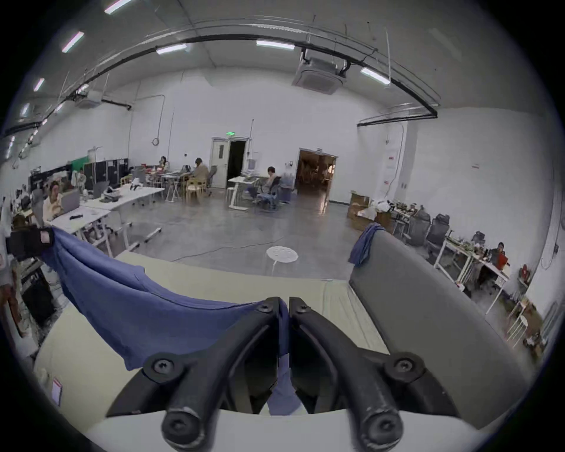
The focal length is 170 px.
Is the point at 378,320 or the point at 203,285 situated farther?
the point at 203,285

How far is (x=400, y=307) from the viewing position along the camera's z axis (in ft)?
2.21

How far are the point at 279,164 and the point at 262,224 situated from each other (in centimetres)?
373.6

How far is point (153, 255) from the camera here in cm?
178.4

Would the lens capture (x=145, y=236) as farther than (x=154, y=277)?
Yes

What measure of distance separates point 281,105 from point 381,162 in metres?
5.24

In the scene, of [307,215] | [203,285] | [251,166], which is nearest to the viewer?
[203,285]

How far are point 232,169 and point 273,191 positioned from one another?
10.094 feet

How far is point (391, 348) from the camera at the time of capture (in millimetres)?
626

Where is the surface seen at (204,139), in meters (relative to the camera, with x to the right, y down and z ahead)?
(-3.102, -3.436, 5.601)

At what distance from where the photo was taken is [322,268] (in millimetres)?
2337

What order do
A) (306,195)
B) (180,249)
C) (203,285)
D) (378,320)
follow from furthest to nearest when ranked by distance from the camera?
(306,195) > (180,249) > (203,285) > (378,320)

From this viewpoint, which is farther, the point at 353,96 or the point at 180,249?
the point at 353,96

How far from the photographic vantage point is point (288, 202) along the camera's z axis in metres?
5.84

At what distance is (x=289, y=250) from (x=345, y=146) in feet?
21.32

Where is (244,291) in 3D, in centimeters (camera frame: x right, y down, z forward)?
(-24.7, 42.0, 100.6)

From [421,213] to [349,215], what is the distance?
2.63 meters

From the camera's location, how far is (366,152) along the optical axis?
653.9cm

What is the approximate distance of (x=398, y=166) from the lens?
229.23 inches

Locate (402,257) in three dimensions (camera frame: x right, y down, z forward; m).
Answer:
(0.653, 0.171, 0.750)

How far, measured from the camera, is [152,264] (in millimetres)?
1019

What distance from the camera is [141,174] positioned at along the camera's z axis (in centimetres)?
307.1

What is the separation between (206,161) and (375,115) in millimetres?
7759
